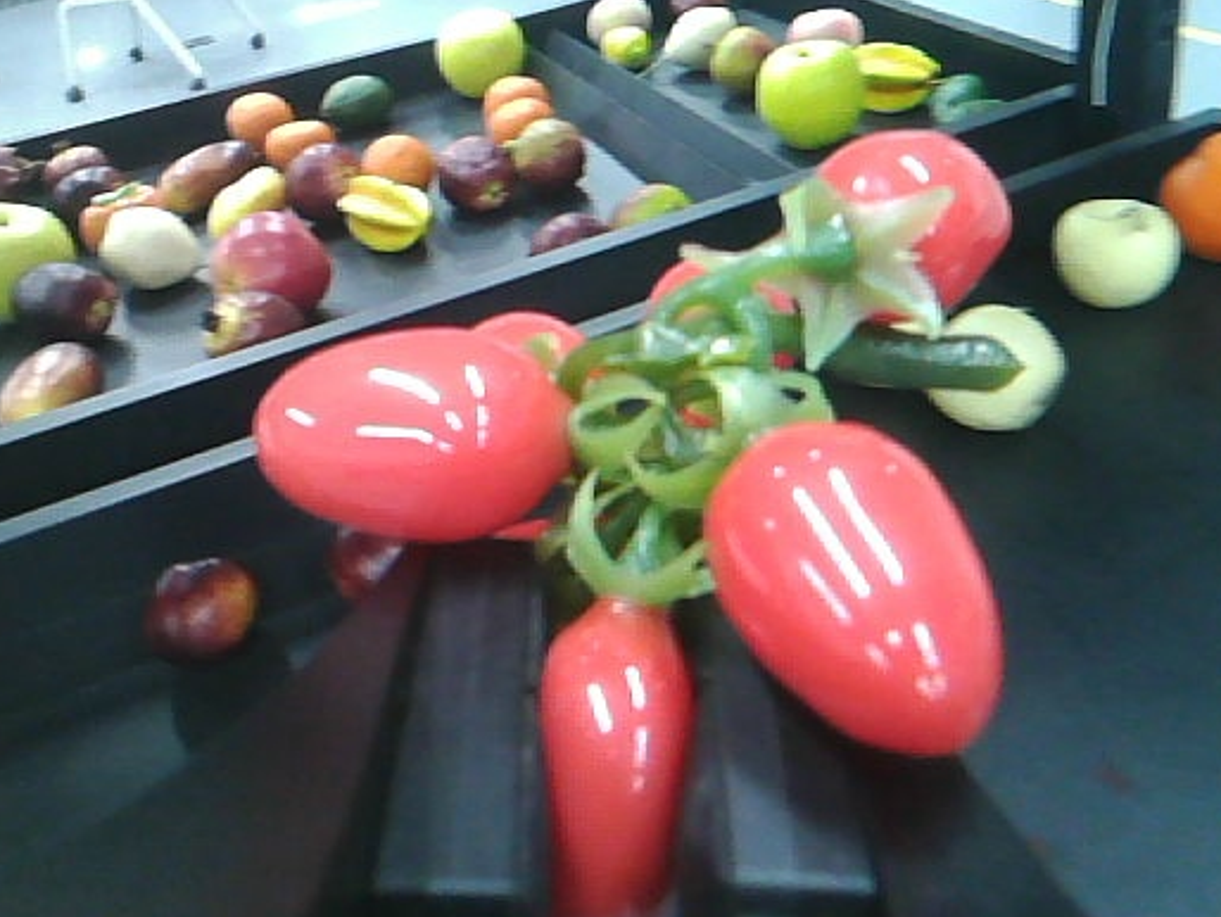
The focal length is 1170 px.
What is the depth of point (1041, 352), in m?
0.746
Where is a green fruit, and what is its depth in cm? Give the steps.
Location: (357, 103)
Edges: (321, 103), (390, 103)
Size in pixels = 390 - 321 = 69 px
Real size ≈ 8.3 cm
Depth = focal length × real size / size in pixels = 1170 × 8.3 / 69 = 140.7 cm
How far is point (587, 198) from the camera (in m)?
1.198
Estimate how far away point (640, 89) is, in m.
1.343
